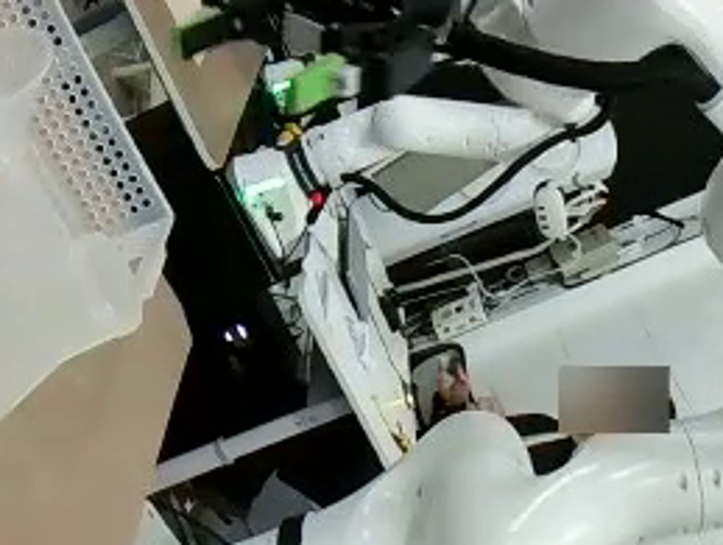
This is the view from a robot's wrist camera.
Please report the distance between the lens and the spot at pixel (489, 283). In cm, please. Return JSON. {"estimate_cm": 514.0}
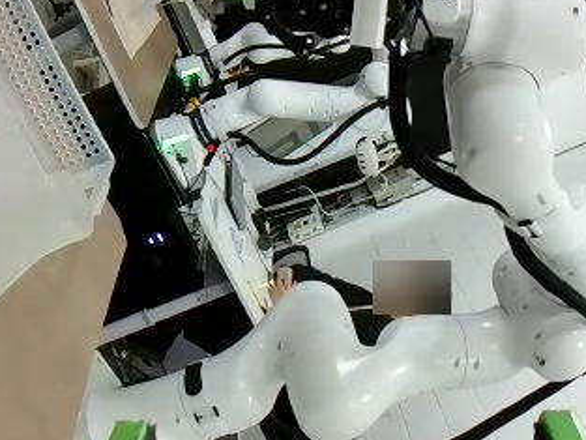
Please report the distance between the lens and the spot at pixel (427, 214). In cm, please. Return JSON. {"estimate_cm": 491.6}
